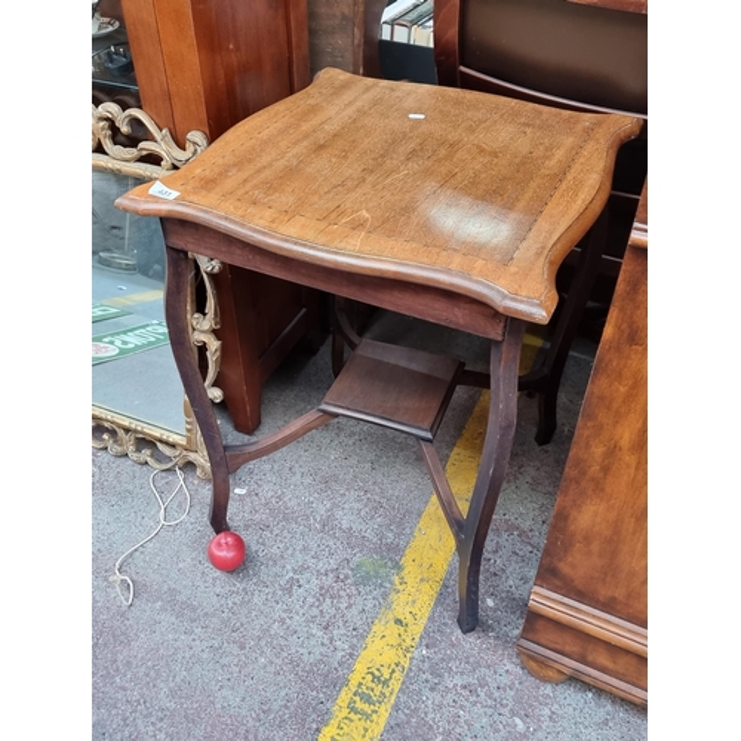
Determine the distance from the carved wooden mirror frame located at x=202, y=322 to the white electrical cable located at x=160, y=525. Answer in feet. 1.2 ft
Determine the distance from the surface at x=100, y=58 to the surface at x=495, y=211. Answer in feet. 2.6 ft
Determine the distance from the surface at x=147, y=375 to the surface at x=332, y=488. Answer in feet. 1.3 ft
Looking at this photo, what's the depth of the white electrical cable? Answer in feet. 6.5 ft
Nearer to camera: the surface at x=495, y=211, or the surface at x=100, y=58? the surface at x=495, y=211
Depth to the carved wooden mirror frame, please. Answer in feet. 6.4 ft
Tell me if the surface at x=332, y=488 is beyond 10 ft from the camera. no
